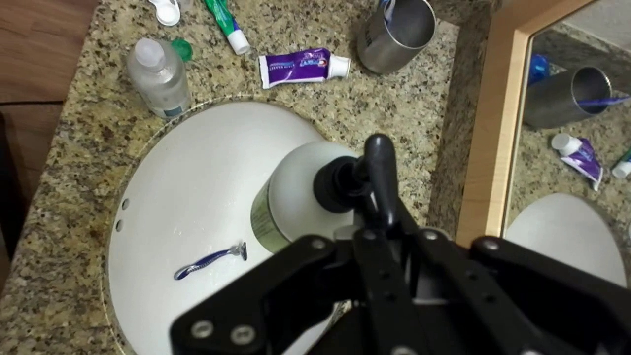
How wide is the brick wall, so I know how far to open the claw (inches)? There isn't a brick wall in this view.
From this photo, how wide is the purple tube (inches)? About 1.8 in across.
